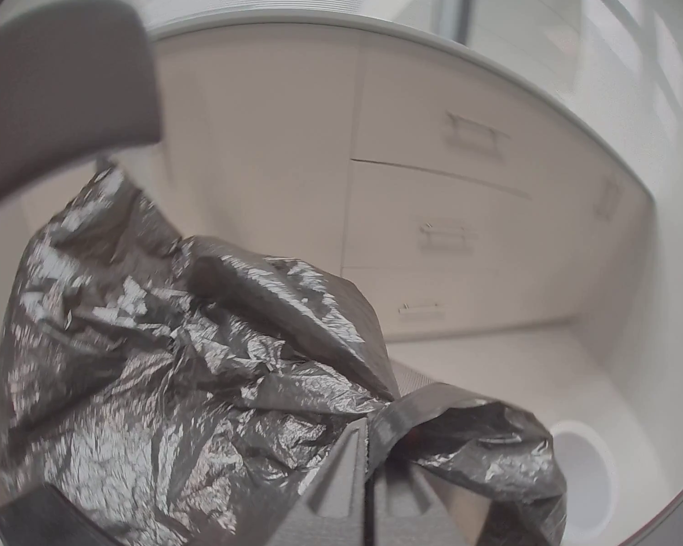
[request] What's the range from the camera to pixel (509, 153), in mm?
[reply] 404mm
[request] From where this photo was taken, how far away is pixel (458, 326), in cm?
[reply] 70.0cm
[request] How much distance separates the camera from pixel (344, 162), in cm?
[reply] 40.2cm
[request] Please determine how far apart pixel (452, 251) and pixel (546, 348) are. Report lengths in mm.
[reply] 802mm
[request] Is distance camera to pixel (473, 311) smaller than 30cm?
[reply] no
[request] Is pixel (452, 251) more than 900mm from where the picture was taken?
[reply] no
